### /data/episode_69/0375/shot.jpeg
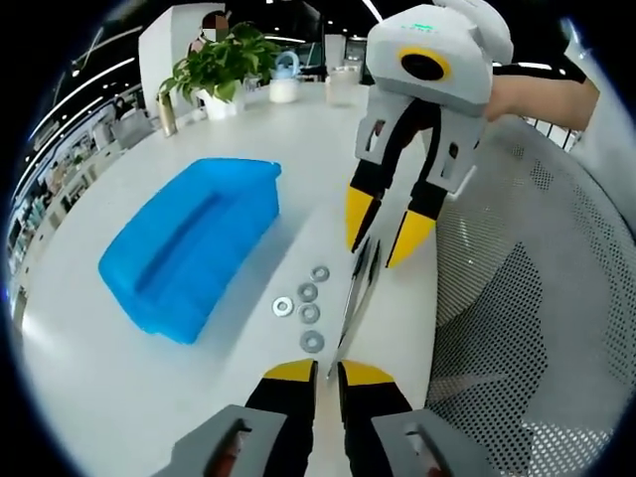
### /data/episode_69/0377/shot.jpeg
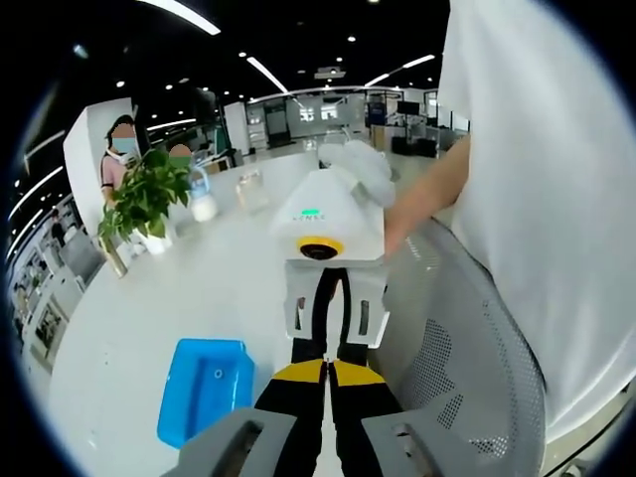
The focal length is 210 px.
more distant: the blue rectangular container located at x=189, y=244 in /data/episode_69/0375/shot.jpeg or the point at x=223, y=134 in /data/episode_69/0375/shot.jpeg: the point at x=223, y=134 in /data/episode_69/0375/shot.jpeg
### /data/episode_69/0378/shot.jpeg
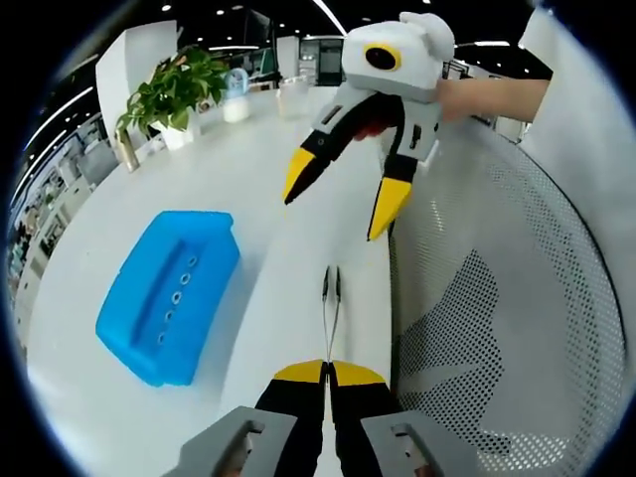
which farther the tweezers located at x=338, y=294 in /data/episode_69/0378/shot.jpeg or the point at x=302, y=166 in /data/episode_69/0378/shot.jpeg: the tweezers located at x=338, y=294 in /data/episode_69/0378/shot.jpeg
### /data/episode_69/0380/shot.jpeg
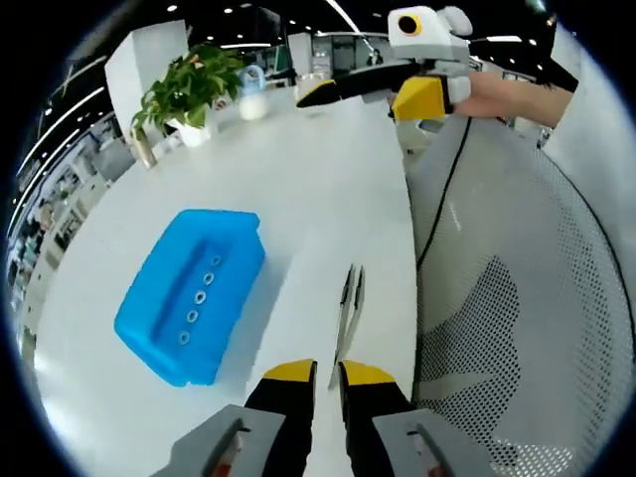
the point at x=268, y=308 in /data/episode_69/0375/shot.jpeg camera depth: 15.0 cm
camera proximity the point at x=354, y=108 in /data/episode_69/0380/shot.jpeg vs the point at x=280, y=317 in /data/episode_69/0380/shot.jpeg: the point at x=280, y=317 in /data/episode_69/0380/shot.jpeg
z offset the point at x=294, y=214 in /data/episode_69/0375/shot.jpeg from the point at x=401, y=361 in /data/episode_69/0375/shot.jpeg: 8.7 cm
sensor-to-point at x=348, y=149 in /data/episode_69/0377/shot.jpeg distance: 11.6 cm
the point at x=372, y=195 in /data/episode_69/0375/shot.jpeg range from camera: 14.1 cm
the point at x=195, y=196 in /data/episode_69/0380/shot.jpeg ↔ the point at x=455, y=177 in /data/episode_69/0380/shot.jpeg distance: 42.6 cm
